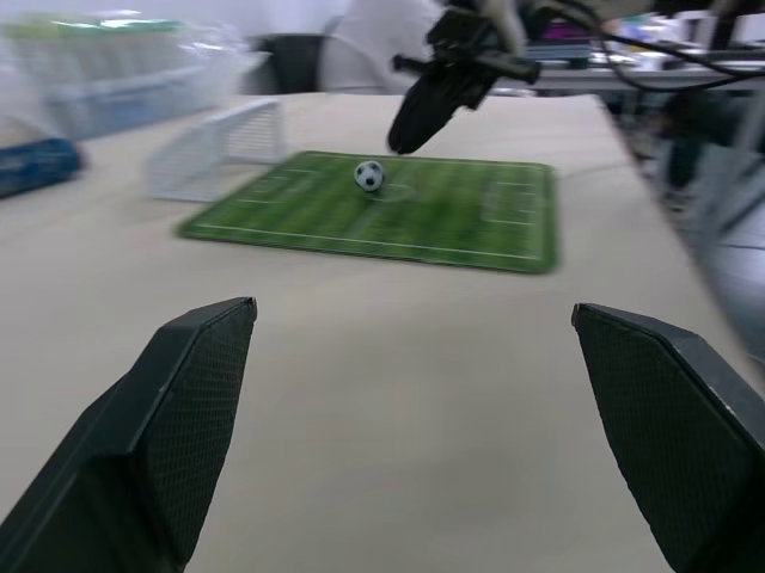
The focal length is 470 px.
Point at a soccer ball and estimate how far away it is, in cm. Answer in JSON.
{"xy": [371, 173], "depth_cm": 33.6}
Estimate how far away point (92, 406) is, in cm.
6.1
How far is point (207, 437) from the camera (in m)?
0.073
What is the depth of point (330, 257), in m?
0.266
